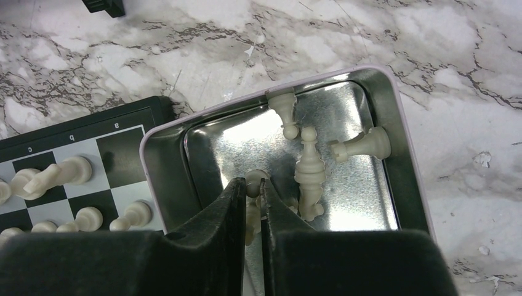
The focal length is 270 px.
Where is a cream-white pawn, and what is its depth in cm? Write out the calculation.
Pixel: (310, 175)
Endpoints: (304, 127), (314, 217)
Size in the image = √((314 - 304)² + (217 - 127)²) = 91 px
Physical size ≈ 5.1 cm
Distance = focal length · physical size / size in the image = 270 · 5.1 / 91 = 15.1 cm
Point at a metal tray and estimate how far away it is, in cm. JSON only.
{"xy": [202, 150], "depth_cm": 16.8}
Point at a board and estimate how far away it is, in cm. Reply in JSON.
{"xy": [104, 139], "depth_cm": 16.0}
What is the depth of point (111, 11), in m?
0.158
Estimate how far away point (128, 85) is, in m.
0.172
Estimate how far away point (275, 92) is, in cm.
11.7
